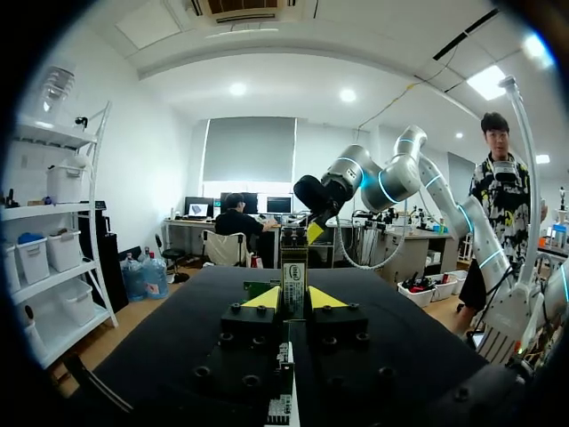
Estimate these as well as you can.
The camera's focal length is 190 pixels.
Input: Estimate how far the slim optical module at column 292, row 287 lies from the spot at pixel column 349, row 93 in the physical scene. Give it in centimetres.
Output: roughly 272.8 cm
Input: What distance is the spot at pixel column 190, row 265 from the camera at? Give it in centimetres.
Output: Estimated at 258.8 cm.
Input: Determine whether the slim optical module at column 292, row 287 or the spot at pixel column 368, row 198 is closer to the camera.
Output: The slim optical module at column 292, row 287.
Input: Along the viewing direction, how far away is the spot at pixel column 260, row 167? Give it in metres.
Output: I'd say 3.105 m.
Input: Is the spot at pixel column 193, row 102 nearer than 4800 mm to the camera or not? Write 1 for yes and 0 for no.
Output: 1
